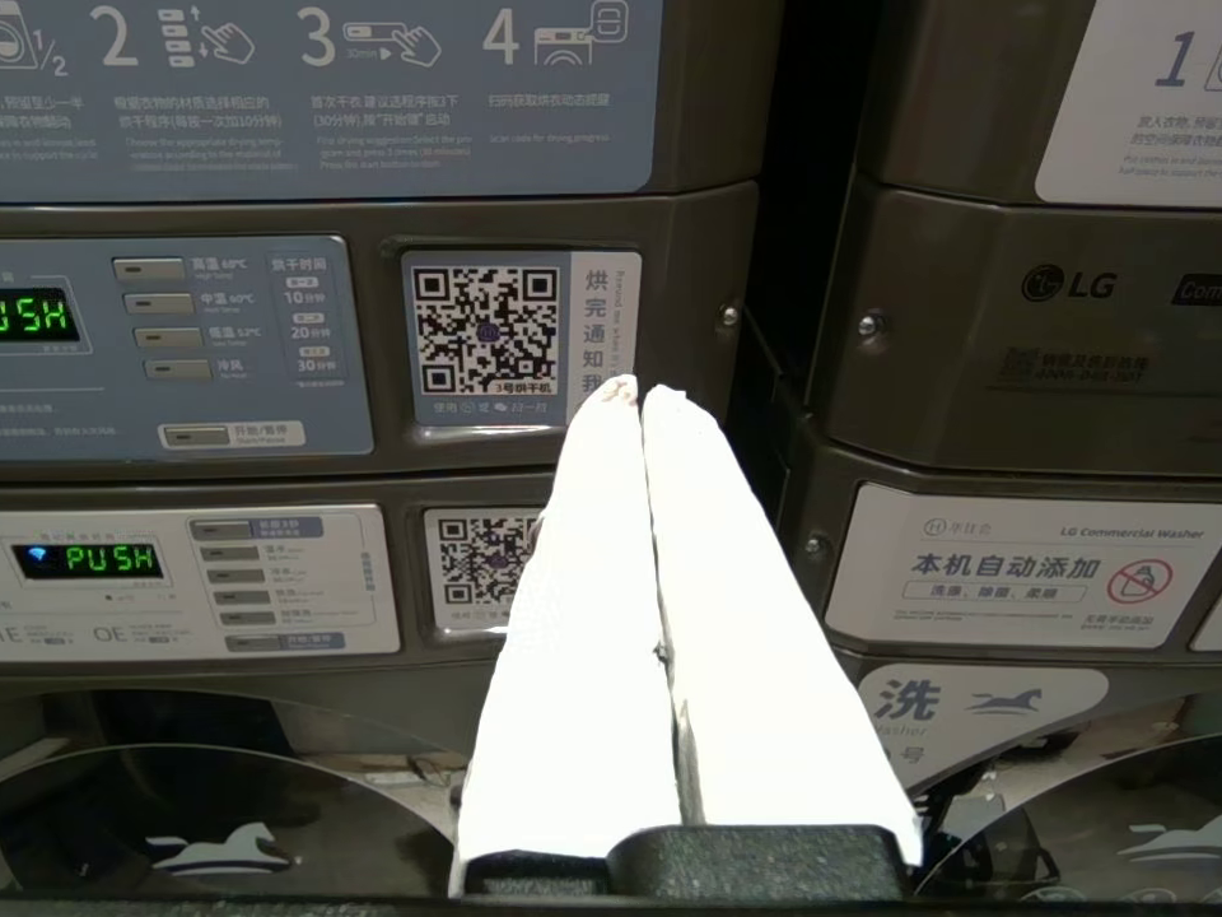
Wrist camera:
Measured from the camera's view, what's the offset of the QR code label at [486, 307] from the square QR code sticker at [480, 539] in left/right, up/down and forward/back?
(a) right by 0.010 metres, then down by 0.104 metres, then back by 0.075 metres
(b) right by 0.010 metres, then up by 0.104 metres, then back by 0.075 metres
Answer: (b)
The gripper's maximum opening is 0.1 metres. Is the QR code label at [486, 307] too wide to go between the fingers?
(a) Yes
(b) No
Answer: (b)
